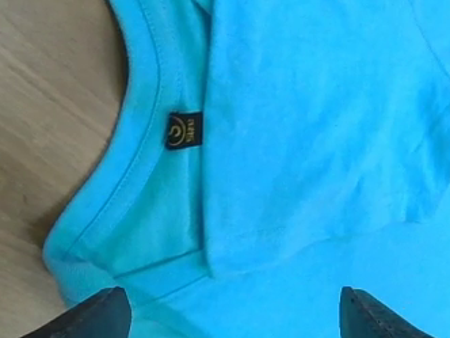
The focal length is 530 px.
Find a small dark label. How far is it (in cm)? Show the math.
Pixel: (186, 125)
Edges: (167, 131), (202, 131)
Span in pixels = 202 - 167 = 35 px
True span ≈ 1.5 cm
Distance from the camera = focal length * true span / span in pixels = 530 * 1.5 / 35 = 22.7 cm
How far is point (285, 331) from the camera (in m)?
0.303
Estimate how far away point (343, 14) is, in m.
0.265
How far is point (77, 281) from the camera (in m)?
0.221
